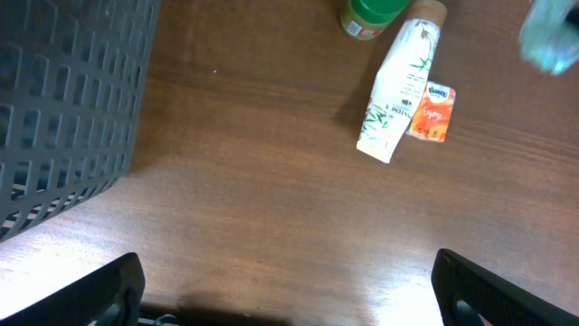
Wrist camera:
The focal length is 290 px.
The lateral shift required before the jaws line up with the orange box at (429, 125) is 189 mm right.
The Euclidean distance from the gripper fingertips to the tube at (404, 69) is 363 mm.
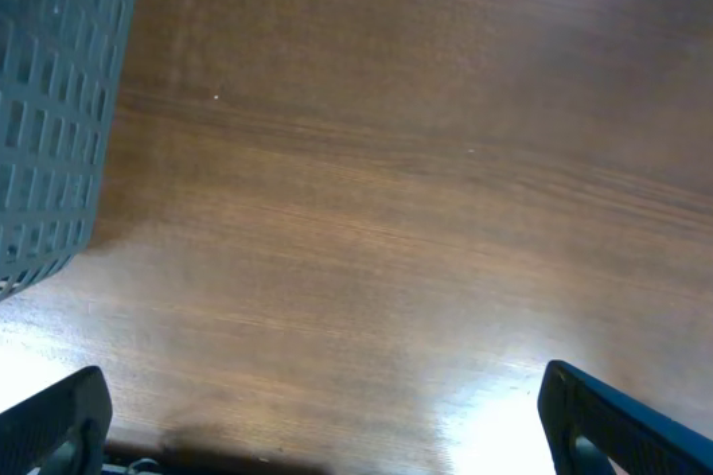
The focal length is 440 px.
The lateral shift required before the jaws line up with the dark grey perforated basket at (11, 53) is 168 mm left.
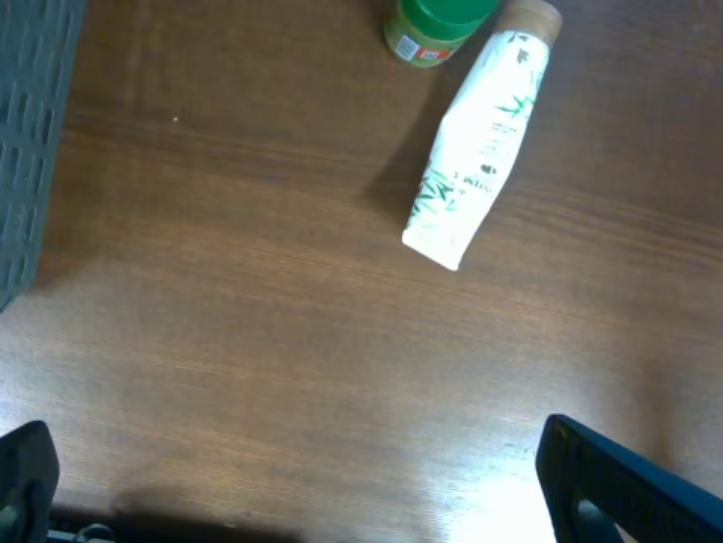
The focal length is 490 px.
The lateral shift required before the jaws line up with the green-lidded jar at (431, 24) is 91 mm right.
